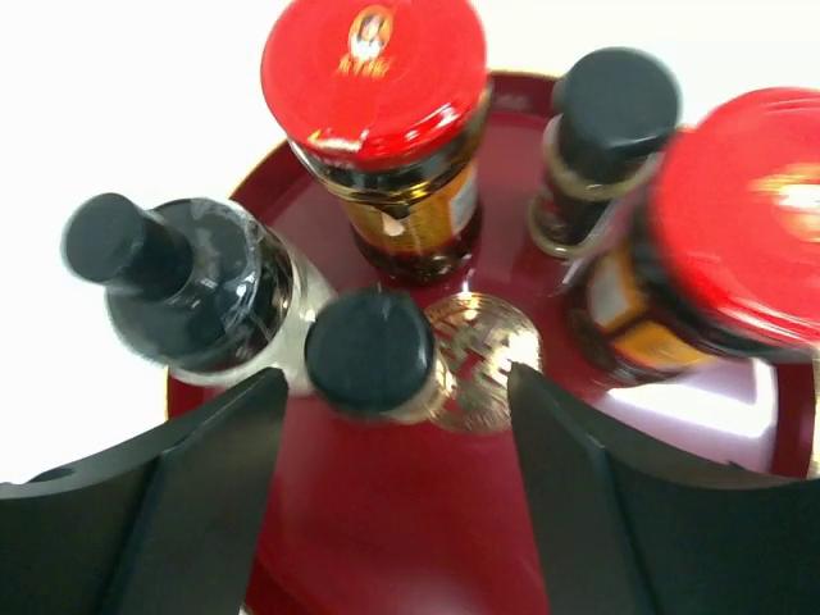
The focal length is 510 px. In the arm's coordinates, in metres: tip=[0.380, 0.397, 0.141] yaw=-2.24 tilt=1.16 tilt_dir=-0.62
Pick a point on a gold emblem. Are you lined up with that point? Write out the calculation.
Gold emblem: at (493, 365)
Going straight down, the gripper lands at: (395, 377)
Offset right in the picture ≈ 0.032 m
Offset up in the picture ≈ 0.020 m
Picture right, in the arm's axes = (cos(yaw), sin(yaw)) = (cos(-2.24), sin(-2.24)) = (-0.620, -0.784)
Picture up, in the arm's axes = (-sin(yaw), cos(yaw)) = (0.784, -0.620)
Move = offset right × picture right + offset up × picture up = 0.032 × (-0.620, -0.784) + 0.020 × (0.784, -0.620) = (-0.004, -0.037) m
Target = tip + move = (0.380, 0.397) + (-0.004, -0.037) = (0.376, 0.360) m
Length of the move = √((-0.004)² + (-0.037)²) = 0.037 m
Lined up (within 0.02 m)? 0.037 ≥ 0.02, so no
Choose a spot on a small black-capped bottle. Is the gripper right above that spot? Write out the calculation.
Small black-capped bottle: at (369, 349)
Going straight down, the gripper lands at: (395, 377)
Offset right in the picture ≈ -0.008 m
Offset up in the picture ≈ 0.008 m
Picture right, in the arm's axes = (cos(yaw), sin(yaw)) = (cos(-2.24), sin(-2.24)) = (-0.620, -0.784)
Picture up, in the arm's axes = (-sin(yaw), cos(yaw)) = (0.784, -0.620)
Move = offset right × picture right + offset up × picture up = -0.008 × (-0.620, -0.784) + 0.008 × (0.784, -0.620) = (0.011, 0.001) m
Target = tip + move = (0.380, 0.397) + (0.011, 0.001) = (0.391, 0.398) m
Length of the move = √(0.011² + 0.001²) = 0.011 m
Lined up (within 0.02 m)? 0.011 < 0.02, so yes
